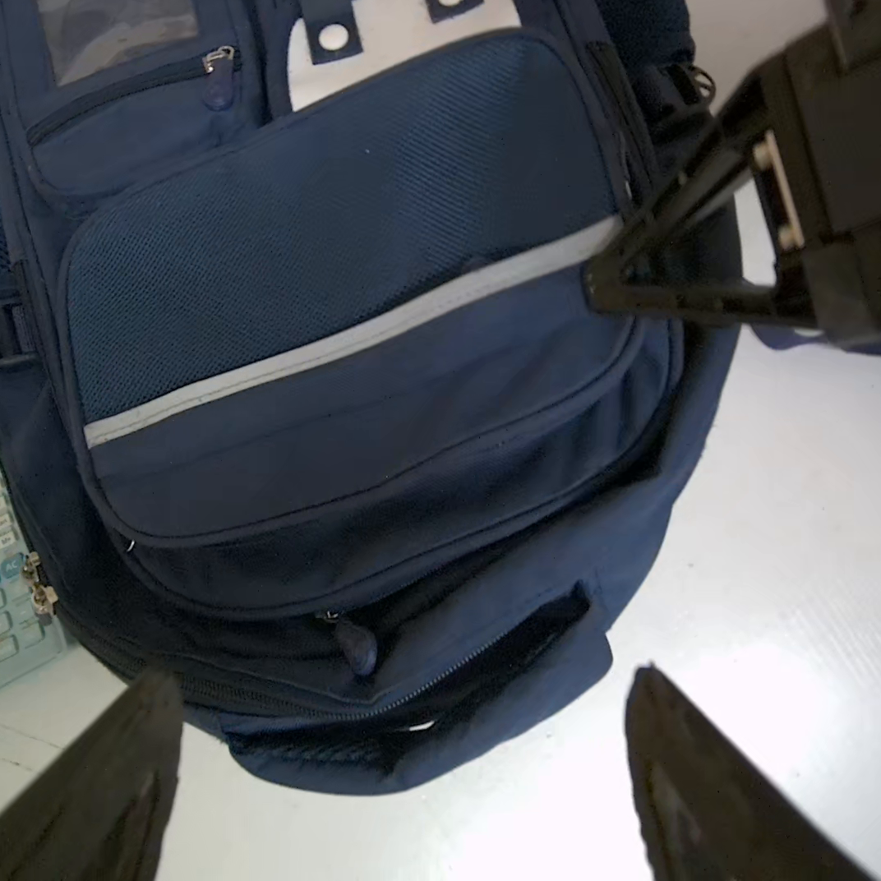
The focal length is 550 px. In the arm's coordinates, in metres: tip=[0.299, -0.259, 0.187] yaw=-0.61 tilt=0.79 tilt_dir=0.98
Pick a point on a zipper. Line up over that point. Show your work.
Zipper: at (212, 67)
Going straight down, the gripper lands at: (411, 641)
Gap right in the picture ≈ -0.088 m
Gap up in the picture ≈ 0.224 m
Picture right, in the arm's axes = (cos(yaw), sin(yaw)) = (cos(-0.61), sin(-0.61)) = (0.820, -0.573)
Picture up, in the arm's axes = (-sin(yaw), cos(yaw)) = (0.573, 0.820)
Move = gap right × picture right + gap up × picture up = -0.088 × (0.820, -0.573) + 0.224 × (0.573, 0.820) = (0.056, 0.234) m
Goal = tip + move = (0.299, -0.259) + (0.056, 0.234) = (0.355, -0.025) m
Length of the move = √(0.056² + 0.234²) = 0.241 m
Lined up before moving (within 0.02 m)? 0.241 ≥ 0.02, so no
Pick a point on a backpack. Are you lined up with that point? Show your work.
Backpack: at (305, 126)
Going straight down, the gripper lands at: (411, 641)
Gap right in the picture ≈ -0.041 m
Gap up in the picture ≈ 0.177 m
Picture right, in the arm's axes = (cos(yaw), sin(yaw)) = (cos(-0.61), sin(-0.61)) = (0.820, -0.573)
Picture up, in the arm's axes = (-sin(yaw), cos(yaw)) = (0.573, 0.820)
Move = gap right × picture right + gap up × picture up = -0.041 × (0.820, -0.573) + 0.177 × (0.573, 0.820) = (0.068, 0.169) m
Goal = tip + move = (0.299, -0.259) + (0.068, 0.169) = (0.367, -0.090) m
Length of the move = √(0.068² + 0.169²) = 0.182 m
Lined up (within 0.02 m)? 0.182 ≥ 0.02, so no
